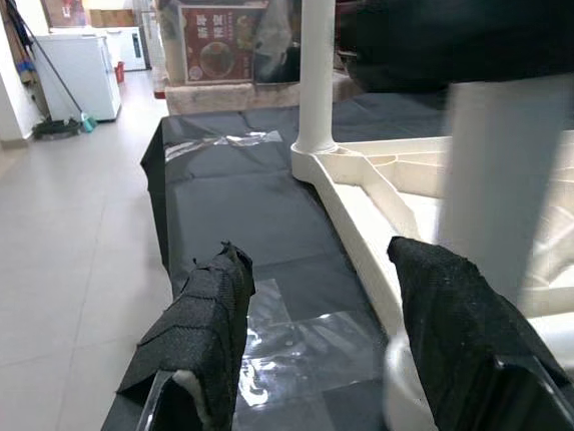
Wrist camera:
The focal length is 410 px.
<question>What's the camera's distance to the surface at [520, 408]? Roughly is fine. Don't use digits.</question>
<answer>sixty millimetres</answer>
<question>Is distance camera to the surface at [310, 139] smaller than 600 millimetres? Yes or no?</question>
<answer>yes</answer>
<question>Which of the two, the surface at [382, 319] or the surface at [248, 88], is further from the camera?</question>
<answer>the surface at [248, 88]</answer>
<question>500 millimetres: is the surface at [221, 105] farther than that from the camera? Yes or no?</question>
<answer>yes</answer>
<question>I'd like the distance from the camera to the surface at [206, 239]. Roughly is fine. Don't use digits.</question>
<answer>three hundred forty-eight millimetres</answer>
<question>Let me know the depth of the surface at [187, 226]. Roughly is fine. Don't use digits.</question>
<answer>three hundred seventy-four millimetres</answer>
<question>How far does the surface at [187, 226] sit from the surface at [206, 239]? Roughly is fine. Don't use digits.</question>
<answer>thirty-six millimetres</answer>
